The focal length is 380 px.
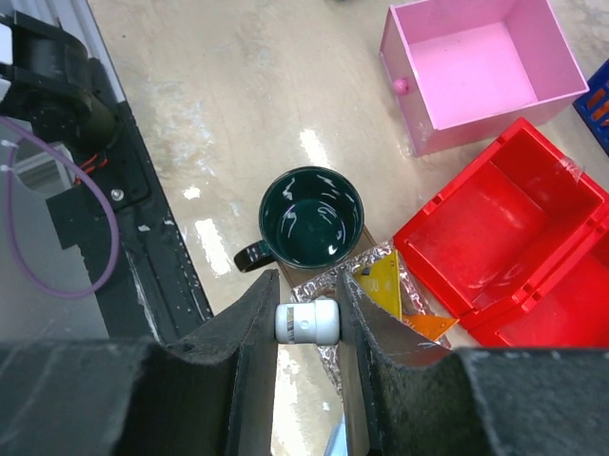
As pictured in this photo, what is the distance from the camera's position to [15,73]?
29.1 cm

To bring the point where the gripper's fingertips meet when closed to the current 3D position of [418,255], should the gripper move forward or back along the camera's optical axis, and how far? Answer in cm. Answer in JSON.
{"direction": "forward", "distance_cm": 22.5}

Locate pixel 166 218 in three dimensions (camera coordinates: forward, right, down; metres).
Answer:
(0.428, -0.166, -0.017)

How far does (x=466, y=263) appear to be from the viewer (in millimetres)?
412

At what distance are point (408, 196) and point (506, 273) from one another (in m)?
0.132

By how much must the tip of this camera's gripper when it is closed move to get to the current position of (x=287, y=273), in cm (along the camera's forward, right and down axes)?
(25.8, -2.5, 2.5)

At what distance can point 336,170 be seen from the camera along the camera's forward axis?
1.436 ft

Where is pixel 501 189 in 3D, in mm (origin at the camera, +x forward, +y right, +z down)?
(427, 218, -51)

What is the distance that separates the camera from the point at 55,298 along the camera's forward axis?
408 mm

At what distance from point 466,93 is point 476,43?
0.071 m

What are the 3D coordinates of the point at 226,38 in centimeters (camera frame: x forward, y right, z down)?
(47.4, -10.9, -25.0)

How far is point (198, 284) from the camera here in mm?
414

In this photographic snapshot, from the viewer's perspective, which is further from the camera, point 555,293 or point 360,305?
point 555,293

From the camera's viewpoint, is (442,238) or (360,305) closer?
(360,305)

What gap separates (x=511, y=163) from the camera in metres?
0.405

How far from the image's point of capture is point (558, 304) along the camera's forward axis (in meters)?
0.401

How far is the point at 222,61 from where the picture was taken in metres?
0.468

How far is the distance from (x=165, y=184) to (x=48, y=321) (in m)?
0.195

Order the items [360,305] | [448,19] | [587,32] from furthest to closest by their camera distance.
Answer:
[587,32] > [448,19] > [360,305]

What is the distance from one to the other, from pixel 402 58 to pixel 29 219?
456 millimetres

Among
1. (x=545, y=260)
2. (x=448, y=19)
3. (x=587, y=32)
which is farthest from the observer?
(x=587, y=32)

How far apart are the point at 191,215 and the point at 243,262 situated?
141 millimetres

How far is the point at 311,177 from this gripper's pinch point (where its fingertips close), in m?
0.196

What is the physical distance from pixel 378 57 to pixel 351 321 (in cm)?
44.8

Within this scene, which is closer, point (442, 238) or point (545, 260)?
point (545, 260)

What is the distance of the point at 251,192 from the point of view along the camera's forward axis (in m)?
0.434

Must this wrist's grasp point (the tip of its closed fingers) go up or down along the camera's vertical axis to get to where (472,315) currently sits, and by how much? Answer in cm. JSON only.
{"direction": "down", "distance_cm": 6.2}
